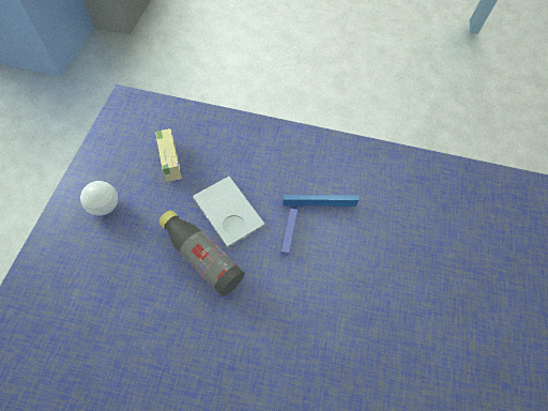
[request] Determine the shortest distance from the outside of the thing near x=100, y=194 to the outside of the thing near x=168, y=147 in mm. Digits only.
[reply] 82
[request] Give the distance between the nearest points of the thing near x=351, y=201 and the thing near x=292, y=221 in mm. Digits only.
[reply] 12
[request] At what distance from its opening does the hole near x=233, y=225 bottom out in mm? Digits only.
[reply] 4
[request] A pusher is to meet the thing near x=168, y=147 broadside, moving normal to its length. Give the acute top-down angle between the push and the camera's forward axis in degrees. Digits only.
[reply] 74
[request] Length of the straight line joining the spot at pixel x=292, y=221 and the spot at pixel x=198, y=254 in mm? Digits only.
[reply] 167
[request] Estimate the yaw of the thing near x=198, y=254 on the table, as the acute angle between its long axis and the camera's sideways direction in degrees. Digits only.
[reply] 44
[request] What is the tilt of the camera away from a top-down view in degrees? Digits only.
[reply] 29
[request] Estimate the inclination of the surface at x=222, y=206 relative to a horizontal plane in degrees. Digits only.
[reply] 0
